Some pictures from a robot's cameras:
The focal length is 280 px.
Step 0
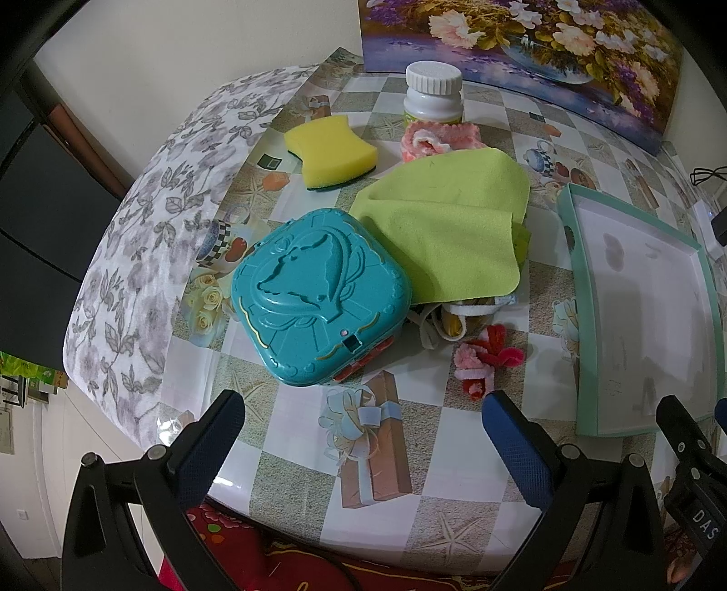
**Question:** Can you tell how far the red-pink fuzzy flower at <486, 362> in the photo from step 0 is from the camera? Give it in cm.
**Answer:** 17.2

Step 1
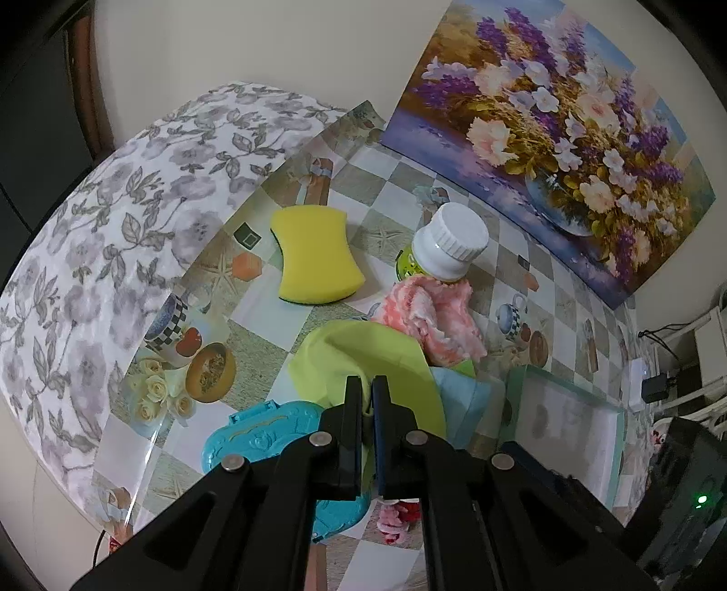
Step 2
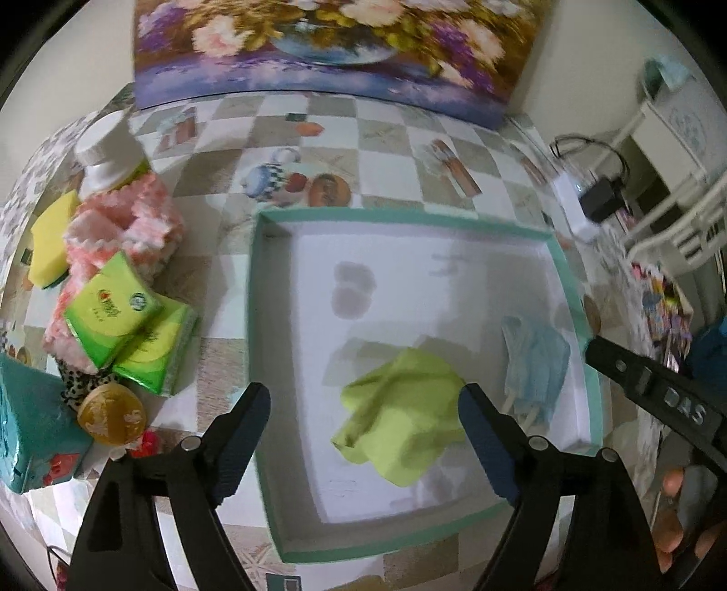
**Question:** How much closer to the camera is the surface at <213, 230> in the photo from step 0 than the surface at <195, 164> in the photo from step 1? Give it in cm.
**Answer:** 4.4

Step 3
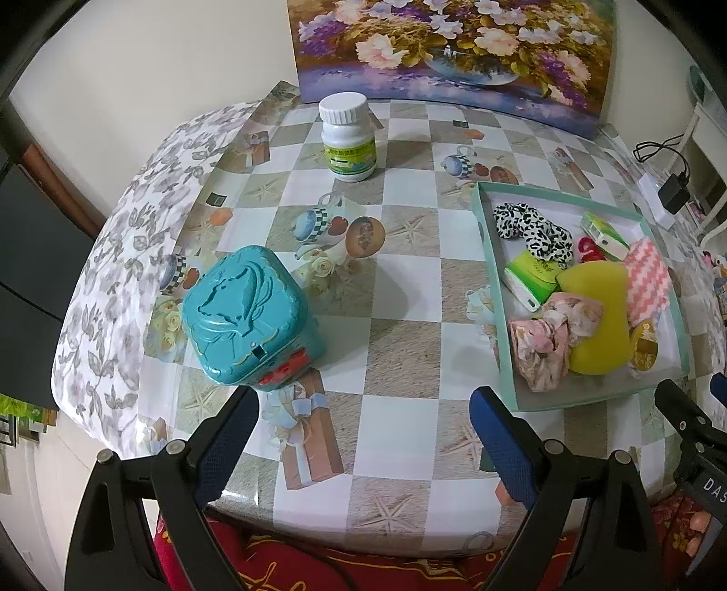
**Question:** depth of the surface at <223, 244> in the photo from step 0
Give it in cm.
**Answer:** 24.3

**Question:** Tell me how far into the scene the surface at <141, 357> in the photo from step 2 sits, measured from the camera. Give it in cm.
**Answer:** 13.7

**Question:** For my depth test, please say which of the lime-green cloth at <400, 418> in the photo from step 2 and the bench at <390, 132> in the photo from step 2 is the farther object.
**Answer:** bench

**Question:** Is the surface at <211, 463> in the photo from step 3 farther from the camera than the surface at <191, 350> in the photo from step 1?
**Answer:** no

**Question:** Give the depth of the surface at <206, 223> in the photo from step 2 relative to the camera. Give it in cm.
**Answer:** 20.2

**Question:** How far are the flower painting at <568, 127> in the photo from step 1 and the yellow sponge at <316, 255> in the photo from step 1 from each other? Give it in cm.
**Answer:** 41.1

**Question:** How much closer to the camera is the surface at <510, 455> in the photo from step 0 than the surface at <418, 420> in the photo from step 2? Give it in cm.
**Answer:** 7.9

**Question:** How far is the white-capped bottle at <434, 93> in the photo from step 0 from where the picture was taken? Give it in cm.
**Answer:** 17.9

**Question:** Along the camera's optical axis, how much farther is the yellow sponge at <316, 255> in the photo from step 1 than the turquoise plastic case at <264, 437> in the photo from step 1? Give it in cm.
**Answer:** 11.5

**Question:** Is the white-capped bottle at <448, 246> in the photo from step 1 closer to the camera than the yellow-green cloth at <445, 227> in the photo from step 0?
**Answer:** no

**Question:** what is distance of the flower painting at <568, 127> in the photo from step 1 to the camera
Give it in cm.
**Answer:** 25.7

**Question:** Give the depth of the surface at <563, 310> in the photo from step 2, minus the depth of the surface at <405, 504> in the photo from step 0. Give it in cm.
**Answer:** 7.7

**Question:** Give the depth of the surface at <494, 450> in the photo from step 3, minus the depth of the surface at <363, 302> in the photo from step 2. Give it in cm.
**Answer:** -11.5

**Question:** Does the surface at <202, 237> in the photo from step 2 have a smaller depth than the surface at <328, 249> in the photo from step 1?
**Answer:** yes

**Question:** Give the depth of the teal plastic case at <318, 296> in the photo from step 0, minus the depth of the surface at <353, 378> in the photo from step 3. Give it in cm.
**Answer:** -9.9

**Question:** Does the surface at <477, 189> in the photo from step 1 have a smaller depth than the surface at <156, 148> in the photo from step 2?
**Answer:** no

